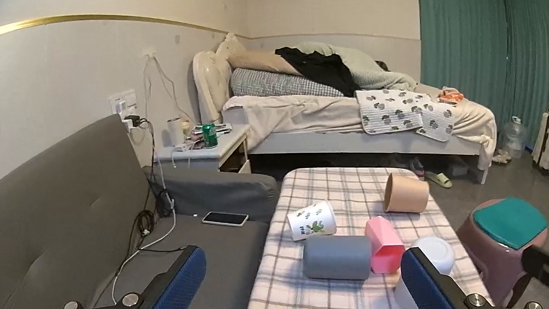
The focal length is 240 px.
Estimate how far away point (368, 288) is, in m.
0.351
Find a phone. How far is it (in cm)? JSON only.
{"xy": [224, 217], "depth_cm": 85.9}
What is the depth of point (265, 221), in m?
0.867
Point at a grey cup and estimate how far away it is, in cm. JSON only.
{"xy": [338, 257], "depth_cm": 34.5}
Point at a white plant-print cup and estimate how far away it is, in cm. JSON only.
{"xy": [312, 221], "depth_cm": 43.9}
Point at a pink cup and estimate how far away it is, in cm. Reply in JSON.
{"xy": [384, 243], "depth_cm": 35.6}
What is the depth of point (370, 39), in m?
2.472
